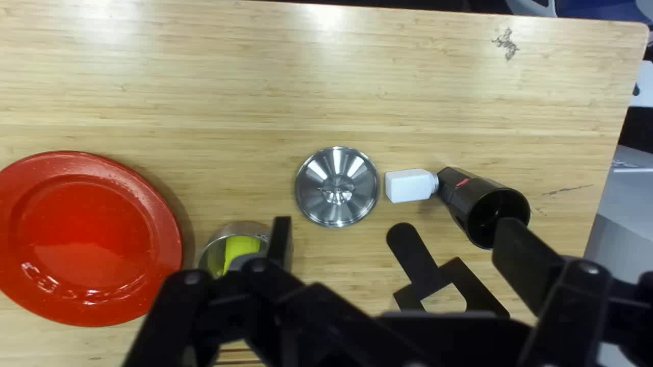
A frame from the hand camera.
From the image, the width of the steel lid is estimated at 118 mm.
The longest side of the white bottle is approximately 72 mm.
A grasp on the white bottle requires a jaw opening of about 42 mm.
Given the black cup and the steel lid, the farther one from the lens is the steel lid.
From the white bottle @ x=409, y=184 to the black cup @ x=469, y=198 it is 85 mm.
